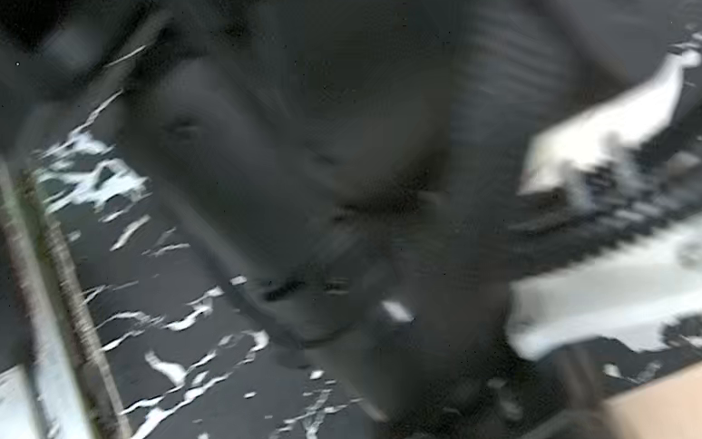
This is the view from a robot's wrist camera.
Seen from the camera, point (698,281) lies at a depth of 14.9cm.
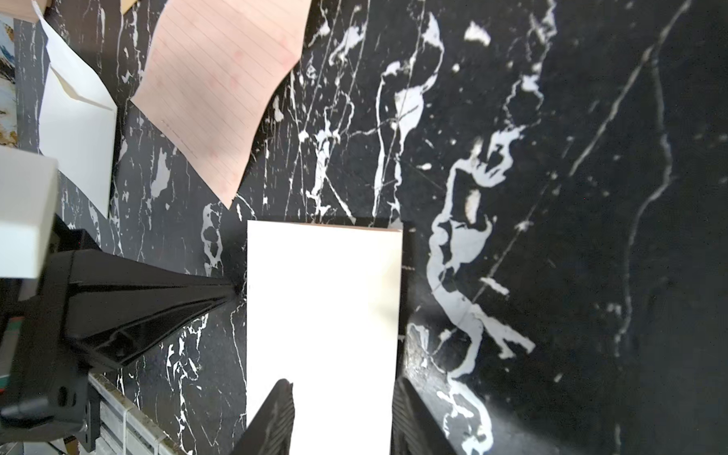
Seen from the camera, point (481,28) lies at a depth of 11.4cm.
